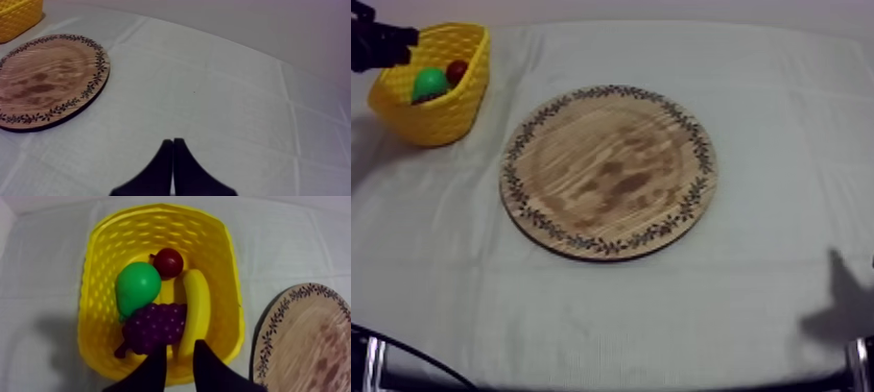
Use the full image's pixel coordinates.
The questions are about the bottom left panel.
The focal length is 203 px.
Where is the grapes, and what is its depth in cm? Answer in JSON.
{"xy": [157, 326], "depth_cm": 26.3}
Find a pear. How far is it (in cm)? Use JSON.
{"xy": [137, 289], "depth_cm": 29.1}
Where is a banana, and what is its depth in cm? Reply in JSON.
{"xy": [195, 313], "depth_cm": 27.7}
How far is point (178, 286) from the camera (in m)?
0.352
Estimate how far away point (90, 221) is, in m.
0.403
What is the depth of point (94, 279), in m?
0.256
